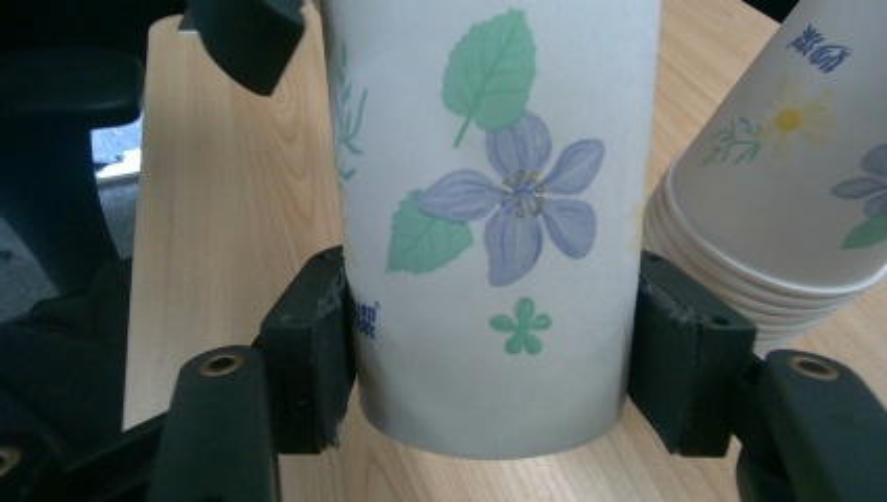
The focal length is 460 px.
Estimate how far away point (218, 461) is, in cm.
4.9
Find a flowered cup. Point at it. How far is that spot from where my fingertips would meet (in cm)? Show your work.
Where the fingertips would meet: at (478, 277), depth ~ 11.2 cm
Flowered cup: at (490, 93), depth ~ 6.1 cm
Forward = object depth - fingertip depth = 6.1 - 11.2 = -5.1 cm
Right of the fingertips ~ -0.2 cm
Down from the fingertips ~ -2.8 cm
Total distance = sqrt(forward**2 + right**2 + down**2) = sqrt((-5.1)**2 + (-0.2)**2 + (-2.8)**2) = 5.8 cm
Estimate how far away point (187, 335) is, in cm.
22.9
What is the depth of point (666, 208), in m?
0.161
